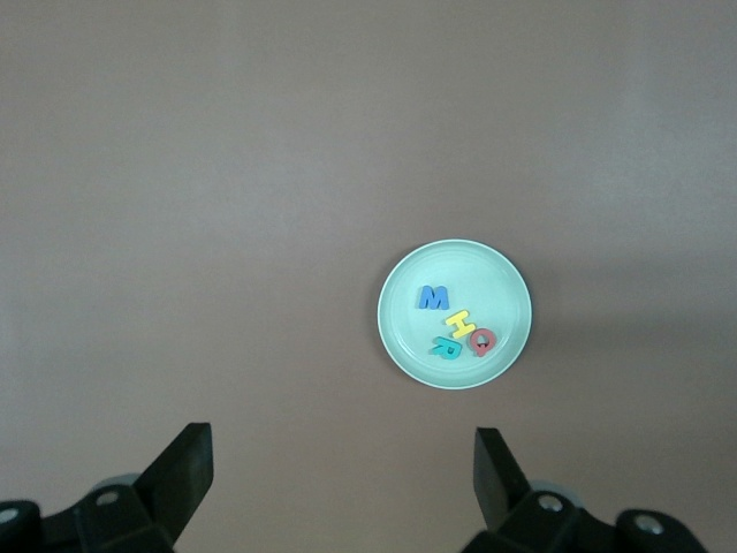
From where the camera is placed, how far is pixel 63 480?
2.233 feet

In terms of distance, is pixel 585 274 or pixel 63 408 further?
pixel 63 408

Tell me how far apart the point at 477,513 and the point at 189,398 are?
1.477 feet

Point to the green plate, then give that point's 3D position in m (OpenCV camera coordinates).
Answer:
(501, 289), at (0.172, 0.011, 0.594)

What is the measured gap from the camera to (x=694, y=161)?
0.564 m

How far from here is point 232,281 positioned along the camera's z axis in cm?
62.6

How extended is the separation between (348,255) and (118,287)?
0.337 meters

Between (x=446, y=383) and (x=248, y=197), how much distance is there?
368 mm

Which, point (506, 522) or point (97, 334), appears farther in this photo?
point (97, 334)

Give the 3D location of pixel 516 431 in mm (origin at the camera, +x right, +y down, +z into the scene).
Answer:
(202, 210, 622)

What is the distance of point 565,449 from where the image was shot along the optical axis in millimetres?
620

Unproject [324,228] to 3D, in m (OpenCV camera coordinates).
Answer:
(-0.065, -0.072, 0.608)

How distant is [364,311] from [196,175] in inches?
11.70

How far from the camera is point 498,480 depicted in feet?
0.396

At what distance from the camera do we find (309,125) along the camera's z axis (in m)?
0.593

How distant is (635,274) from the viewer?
586 mm

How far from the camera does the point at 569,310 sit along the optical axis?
1.960 feet
